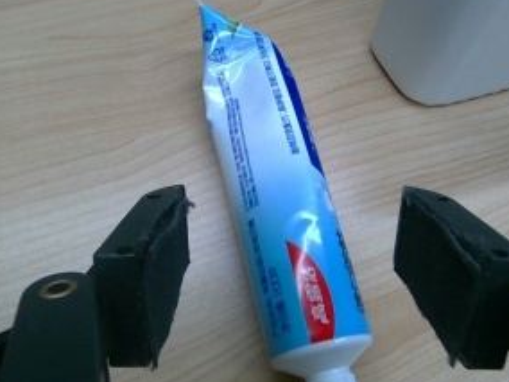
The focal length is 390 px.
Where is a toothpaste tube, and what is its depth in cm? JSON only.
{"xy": [307, 298], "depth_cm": 13.2}
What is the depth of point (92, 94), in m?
0.220
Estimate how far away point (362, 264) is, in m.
0.177
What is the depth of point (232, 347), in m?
0.158
